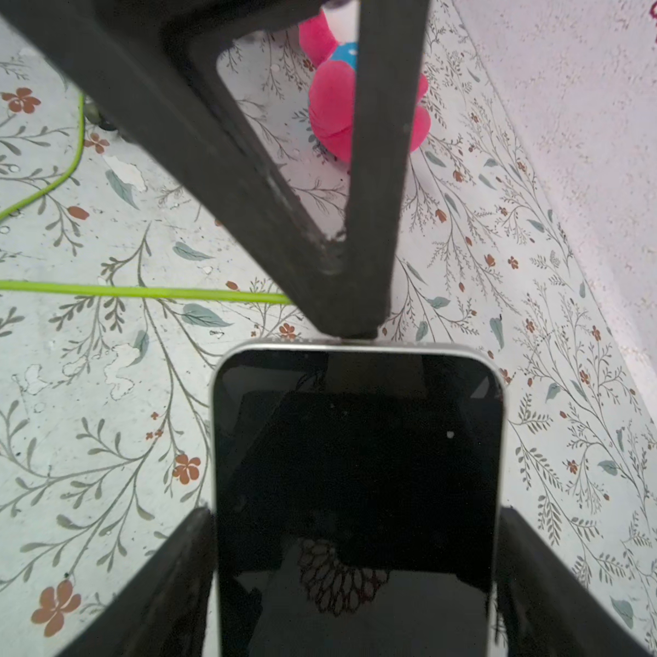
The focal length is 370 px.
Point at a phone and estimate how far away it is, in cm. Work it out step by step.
Position in the image: (357, 434)
Opposite edges: (214, 499), (499, 499)
Span in the image = 499 − 214 = 285 px
True span ≈ 7.4 cm
Depth = focal length × true span / span in the image = 370 × 7.4 / 285 = 9.6 cm
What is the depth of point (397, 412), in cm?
9.4
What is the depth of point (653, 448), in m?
0.448
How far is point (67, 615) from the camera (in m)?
0.172
